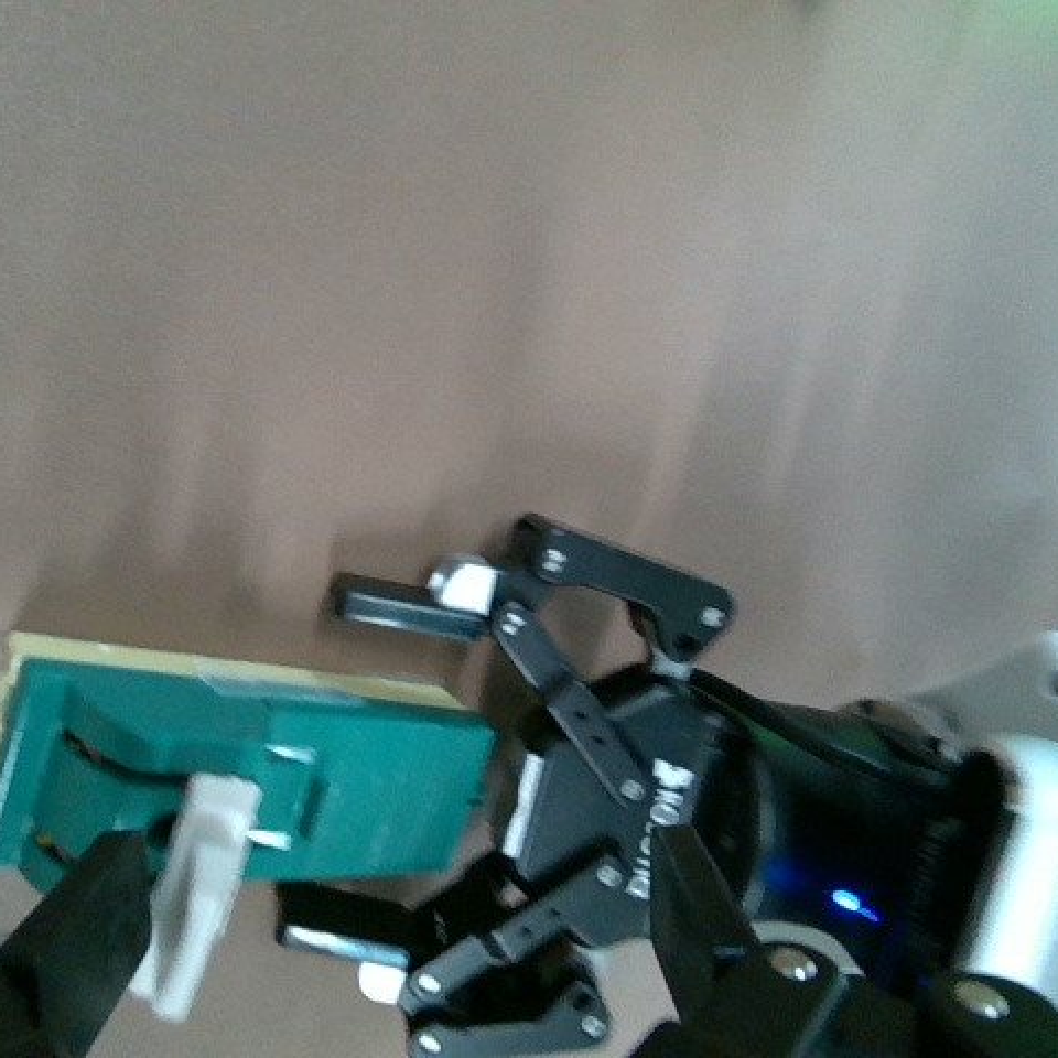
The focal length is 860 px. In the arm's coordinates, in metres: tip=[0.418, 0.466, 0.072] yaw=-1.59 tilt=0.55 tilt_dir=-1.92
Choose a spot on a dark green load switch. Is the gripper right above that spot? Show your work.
Dark green load switch: pixel (375, 774)
Spot straight below the gripper: (313, 740)
Error right in the picture ≈ 0.015 m
Error up in the picture ≈ -0.014 m
Picture right, in the arm's axes = (cos(yaw), sin(yaw)) = (cos(-1.59), sin(-1.59)) = (-0.019, -1.000)
Picture up, in the arm's axes = (-sin(yaw), cos(yaw)) = (1.000, -0.019)
Move = error right * picture right + error up * picture up = 0.015 * (-0.019, -1.000) + (-0.014) * (1.000, -0.019) = (-0.014, -0.015) m
Target = tip + move = (0.418, 0.466) + (-0.014, -0.015) = (0.404, 0.451) m
Distance to move = sqrt((-0.014)^2 + (-0.015)^2) = 0.021 m
Lined up (within 0.02 m)? 0.021 >= 0.02, so no
